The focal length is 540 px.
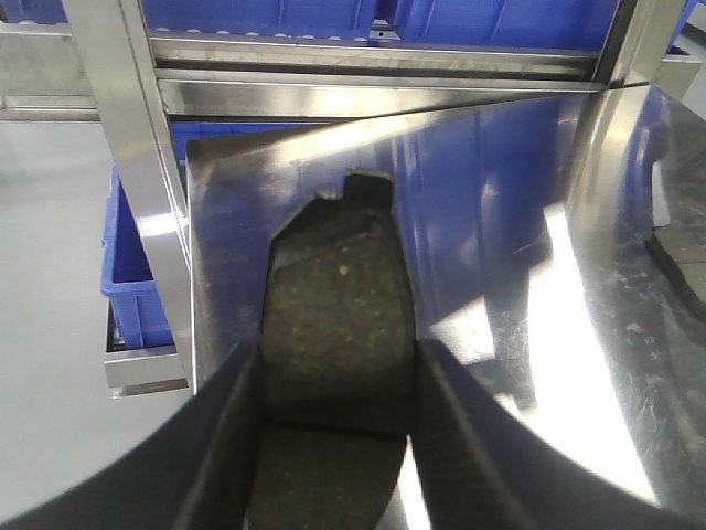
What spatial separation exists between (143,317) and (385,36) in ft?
1.905

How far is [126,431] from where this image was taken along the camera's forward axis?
3.769 feet

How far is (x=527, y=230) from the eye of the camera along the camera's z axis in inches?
19.98

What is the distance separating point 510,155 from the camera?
604 millimetres

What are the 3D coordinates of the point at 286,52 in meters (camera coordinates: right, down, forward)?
(-0.062, -0.220, 0.638)

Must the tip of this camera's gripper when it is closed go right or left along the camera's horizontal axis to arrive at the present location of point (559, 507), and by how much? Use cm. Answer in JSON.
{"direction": "right", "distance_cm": 2.5}

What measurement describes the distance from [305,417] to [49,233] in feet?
5.674

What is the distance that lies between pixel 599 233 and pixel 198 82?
433 mm

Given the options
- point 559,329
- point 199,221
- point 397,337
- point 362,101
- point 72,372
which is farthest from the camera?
point 72,372

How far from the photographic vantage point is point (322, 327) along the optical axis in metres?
0.112

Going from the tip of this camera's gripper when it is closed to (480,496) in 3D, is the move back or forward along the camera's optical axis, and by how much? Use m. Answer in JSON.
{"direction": "back", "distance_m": 0.045}

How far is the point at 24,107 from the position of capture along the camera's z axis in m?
0.608

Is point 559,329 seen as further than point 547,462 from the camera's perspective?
Yes

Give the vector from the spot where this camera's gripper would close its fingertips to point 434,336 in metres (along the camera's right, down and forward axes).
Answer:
(0.071, 0.042, 0.292)

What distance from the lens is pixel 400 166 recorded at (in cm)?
58.6

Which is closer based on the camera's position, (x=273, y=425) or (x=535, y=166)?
(x=273, y=425)

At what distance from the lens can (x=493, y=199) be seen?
0.543m

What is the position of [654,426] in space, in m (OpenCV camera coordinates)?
(0.208, 0.123, 0.362)

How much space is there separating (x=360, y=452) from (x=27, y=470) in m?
1.219

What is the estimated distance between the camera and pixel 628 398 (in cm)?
37.8

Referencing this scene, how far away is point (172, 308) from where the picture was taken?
77.6cm

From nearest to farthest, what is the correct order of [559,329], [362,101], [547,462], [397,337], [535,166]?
1. [547,462]
2. [397,337]
3. [559,329]
4. [535,166]
5. [362,101]

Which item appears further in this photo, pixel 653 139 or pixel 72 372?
pixel 72 372

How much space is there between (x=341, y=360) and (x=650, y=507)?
61 mm

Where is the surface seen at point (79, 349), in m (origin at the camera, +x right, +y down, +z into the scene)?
(-0.611, 0.256, 1.293)

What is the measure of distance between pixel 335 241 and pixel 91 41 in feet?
1.665

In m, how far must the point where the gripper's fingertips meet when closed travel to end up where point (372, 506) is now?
0.030
